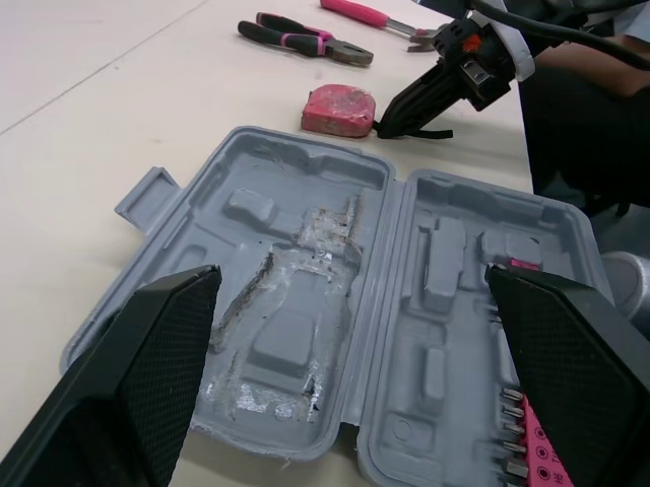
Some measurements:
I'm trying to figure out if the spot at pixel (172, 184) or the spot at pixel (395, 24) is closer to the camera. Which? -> spot at pixel (172, 184)
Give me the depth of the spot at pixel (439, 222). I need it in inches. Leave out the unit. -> 9.7
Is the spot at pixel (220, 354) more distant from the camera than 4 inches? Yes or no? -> yes
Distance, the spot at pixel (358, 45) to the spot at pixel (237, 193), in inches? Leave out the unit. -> 12.4
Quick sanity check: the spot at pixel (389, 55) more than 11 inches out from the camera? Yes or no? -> yes
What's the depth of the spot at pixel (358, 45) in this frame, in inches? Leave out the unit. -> 18.3
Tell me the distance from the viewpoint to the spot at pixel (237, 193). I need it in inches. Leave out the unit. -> 9.5
